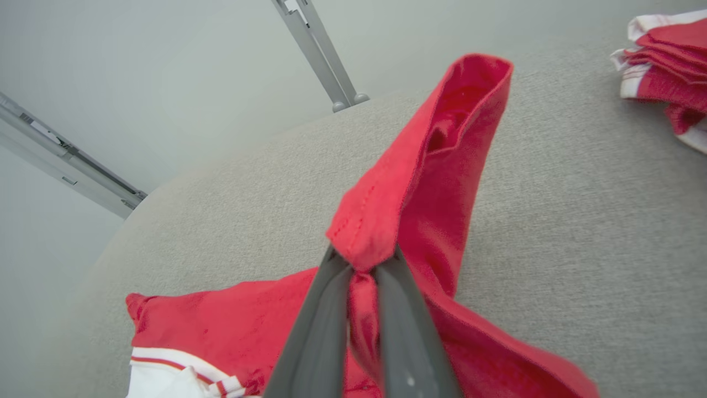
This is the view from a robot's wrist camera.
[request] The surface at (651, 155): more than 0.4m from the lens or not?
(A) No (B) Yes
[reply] A
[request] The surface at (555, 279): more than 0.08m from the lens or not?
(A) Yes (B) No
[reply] A
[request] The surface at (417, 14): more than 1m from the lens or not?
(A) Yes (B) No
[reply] B
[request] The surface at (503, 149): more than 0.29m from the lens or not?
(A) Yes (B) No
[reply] B
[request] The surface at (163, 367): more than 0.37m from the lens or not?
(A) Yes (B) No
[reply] B
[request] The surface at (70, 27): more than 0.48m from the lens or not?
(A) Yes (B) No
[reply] A
